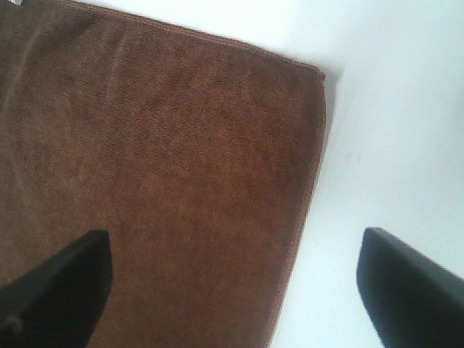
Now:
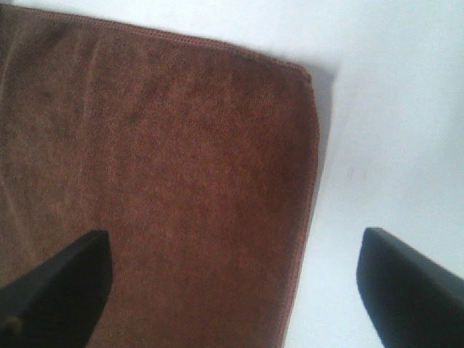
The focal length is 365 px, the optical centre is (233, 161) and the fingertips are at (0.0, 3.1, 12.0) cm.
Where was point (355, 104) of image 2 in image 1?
[355, 100]
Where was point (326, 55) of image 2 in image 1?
[334, 58]
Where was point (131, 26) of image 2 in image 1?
[160, 22]
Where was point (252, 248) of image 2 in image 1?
[259, 220]
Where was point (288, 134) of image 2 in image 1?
[298, 123]
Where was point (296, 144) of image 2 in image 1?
[304, 132]
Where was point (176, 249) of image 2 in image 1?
[188, 221]
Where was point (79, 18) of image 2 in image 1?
[109, 11]
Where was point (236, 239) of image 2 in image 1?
[245, 212]
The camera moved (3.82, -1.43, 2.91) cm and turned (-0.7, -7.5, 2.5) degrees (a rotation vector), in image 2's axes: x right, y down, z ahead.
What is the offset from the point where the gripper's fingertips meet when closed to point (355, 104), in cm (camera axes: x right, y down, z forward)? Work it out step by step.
Match in image 1: (355, 100)
Lens distortion: small
Corrected for the turn = (355, 100) rotated by (0.7, 7.5, -2.5) degrees = (408, 85)
Disparity in x = 408 − 355 = 53 px
Pixels from centre = 408 − 233 = 175 px
Depth = (focal length × move right − pixels from centre × move ahead) / disparity = (365 × 3.82 − 175 × 2.91) / 53 = (1394.3 − 509.25) / 53 = 885.05 / 53 = 16.7 cm
Right of the camera = (x − centre x) × depth / focal length = (355 − 233) × 16.7 / 365 = 5.6 cm
Down from the camera = (y − centre y) × depth / focal length = (104 − 161) × 16.7 / 365 = -2.6 cm
From the fingertips = (right, down, depth) − fingertips = (5.6, -2.6, 16.7) − (0.0, 3.1, 12.0) = (5.6, -5.7, 4.7) cm
Between the fingers? no
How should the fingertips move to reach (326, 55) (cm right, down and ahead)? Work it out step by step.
Match in image 1: (334, 58)
Lens distortion: small
Corrected for the turn = (334, 58) rotated by (0.7, 7.5, -2.5) degrees = (383, 43)
Disparity in x = 383 − 326 = 57 px
Pixels from centre = 383 − 233 = 150 px
Depth = (focal length × move right − pixels from centre × move ahead) / disparity = (365 × 3.82 − 150 × 2.91) / 57 = (1394.3 − 436.5) / 57 = 957.8 / 57 = 16.8 cm
Right of the camera = (x − centre x) × depth / focal length = (326 − 233) × 16.8 / 365 = 4.3 cm
Down from the camera = (y − centre y) × depth / focal length = (55 − 161) × 16.8 / 365 = -4.9 cm
From the fingertips = (right, down, depth) − fingertips = (4.3, -4.9, 16.8) − (0.0, 3.1, 12.0) = (4.3, -8.0, 4.8) cm
Between the fingers? no
